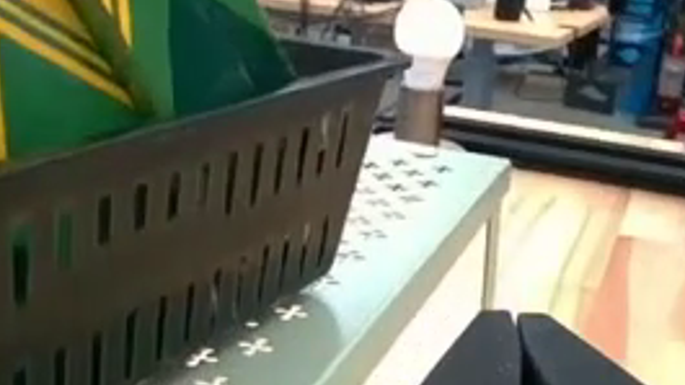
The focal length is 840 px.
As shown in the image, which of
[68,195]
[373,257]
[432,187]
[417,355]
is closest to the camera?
[68,195]

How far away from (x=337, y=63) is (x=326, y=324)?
0.059 metres

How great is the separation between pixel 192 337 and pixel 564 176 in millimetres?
635

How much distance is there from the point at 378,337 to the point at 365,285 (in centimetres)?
1.9

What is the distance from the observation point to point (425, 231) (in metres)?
0.235

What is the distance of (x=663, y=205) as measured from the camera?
69.2cm

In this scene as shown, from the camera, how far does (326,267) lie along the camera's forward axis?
0.199 m

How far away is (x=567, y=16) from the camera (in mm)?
2173

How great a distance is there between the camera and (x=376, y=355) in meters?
0.182

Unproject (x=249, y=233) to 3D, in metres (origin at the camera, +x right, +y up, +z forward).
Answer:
(-0.017, -0.008, 0.159)

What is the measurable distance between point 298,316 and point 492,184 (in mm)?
115

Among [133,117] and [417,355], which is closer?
[133,117]

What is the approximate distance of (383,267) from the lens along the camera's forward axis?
0.694 ft

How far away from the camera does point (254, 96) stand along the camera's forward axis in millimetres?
158

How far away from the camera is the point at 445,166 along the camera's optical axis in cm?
29.1

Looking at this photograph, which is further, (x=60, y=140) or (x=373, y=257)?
(x=373, y=257)

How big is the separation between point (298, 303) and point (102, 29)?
0.264 feet

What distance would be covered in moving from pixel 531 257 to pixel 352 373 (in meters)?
0.438

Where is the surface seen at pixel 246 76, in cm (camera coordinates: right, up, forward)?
(-1.7, 2.1, 15.6)

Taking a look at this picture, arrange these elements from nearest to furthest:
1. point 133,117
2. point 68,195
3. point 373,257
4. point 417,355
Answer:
point 68,195
point 133,117
point 373,257
point 417,355

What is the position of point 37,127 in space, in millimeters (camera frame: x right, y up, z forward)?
(-45, 10, 131)

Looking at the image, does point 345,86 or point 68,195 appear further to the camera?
point 345,86

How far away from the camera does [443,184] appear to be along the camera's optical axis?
273 millimetres
